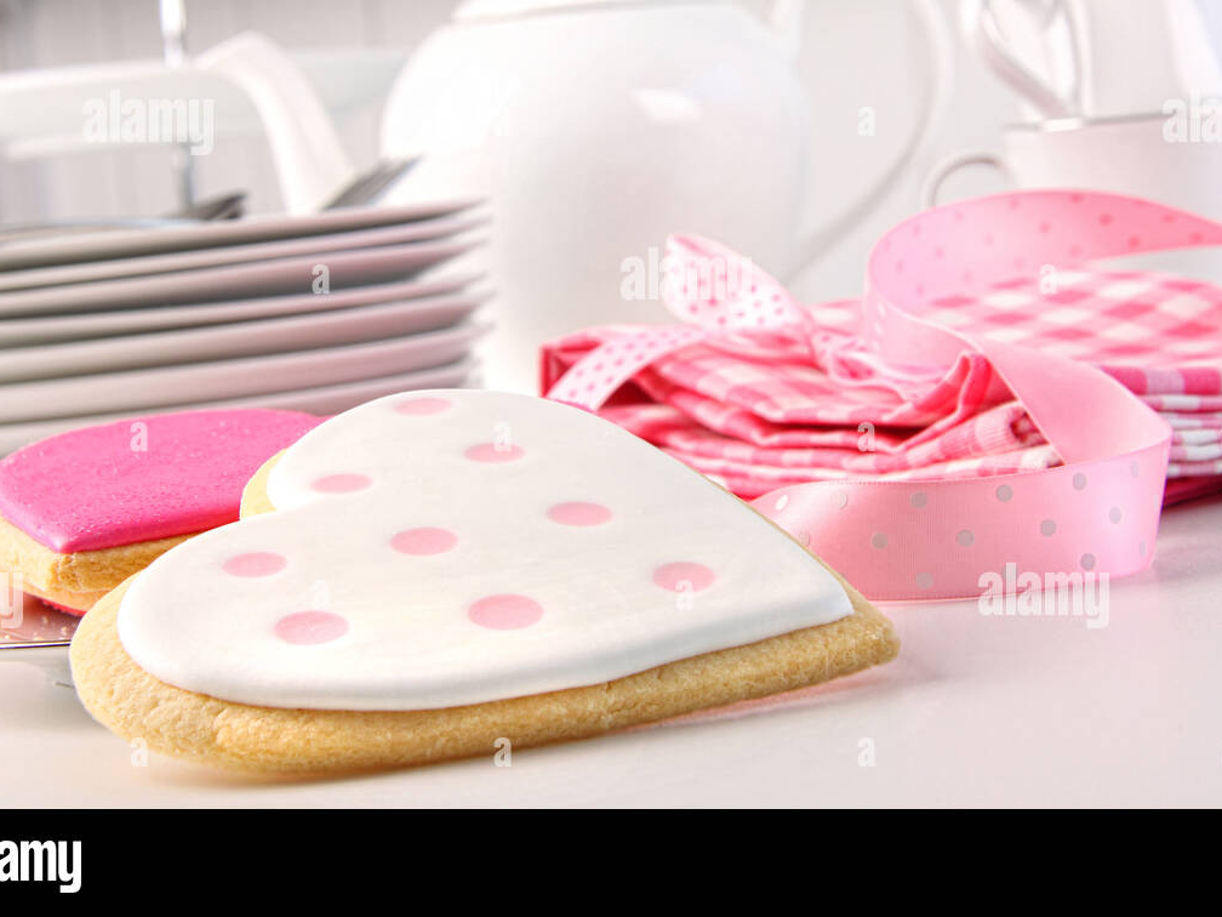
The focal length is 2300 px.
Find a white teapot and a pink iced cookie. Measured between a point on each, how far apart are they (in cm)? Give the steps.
White teapot: pixel (623, 124), depth ≈ 59.3 cm
Pink iced cookie: pixel (138, 476), depth ≈ 37.0 cm
Difference across the image ≈ 10.6 cm
Depth difference = 59.3 − 37.0 = 22.3 cm
Straight-line distance = √(difference across the image² + depth difference²) = √(10.6² + 22.3²) = 24.7 cm
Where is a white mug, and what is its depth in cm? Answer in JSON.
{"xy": [1172, 176], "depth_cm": 61.0}
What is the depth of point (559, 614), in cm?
31.5
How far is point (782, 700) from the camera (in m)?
0.325
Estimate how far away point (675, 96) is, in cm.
59.9
